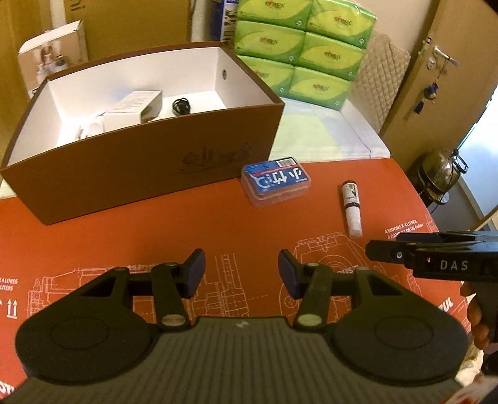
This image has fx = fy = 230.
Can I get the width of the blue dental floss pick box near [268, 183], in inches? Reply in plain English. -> To grasp the blue dental floss pick box near [268, 183], the gripper must open about 2.3 in.
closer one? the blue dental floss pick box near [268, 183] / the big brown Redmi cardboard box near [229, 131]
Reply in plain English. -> In this photo, of the blue dental floss pick box near [268, 183] and the big brown Redmi cardboard box near [229, 131], the one closer to the camera is the big brown Redmi cardboard box.
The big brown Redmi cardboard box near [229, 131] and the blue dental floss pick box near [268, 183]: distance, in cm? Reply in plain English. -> The distance from the big brown Redmi cardboard box near [229, 131] to the blue dental floss pick box near [268, 183] is 8.5 cm.
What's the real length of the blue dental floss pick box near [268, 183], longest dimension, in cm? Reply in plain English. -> Tip to tip, the blue dental floss pick box near [268, 183] measures about 8.8 cm.
